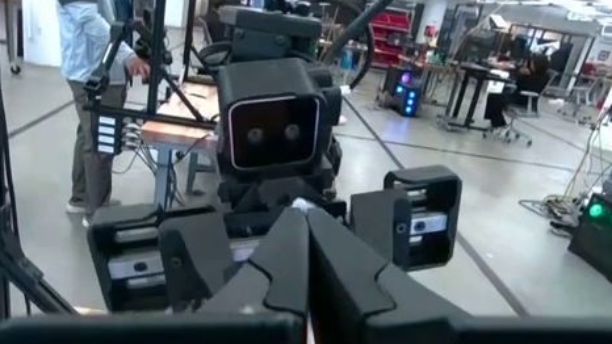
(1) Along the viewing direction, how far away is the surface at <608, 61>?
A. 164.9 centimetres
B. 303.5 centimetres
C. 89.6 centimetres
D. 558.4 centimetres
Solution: D. 558.4 centimetres
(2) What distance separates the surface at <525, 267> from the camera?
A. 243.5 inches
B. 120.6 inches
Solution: B. 120.6 inches
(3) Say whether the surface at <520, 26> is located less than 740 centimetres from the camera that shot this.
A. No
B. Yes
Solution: B. Yes
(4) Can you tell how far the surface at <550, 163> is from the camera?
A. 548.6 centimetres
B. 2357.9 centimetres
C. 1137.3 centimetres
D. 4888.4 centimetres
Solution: A. 548.6 centimetres
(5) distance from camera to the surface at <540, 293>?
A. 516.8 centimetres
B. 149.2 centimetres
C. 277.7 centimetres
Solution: C. 277.7 centimetres
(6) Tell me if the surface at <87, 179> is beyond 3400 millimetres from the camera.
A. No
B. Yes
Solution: A. No
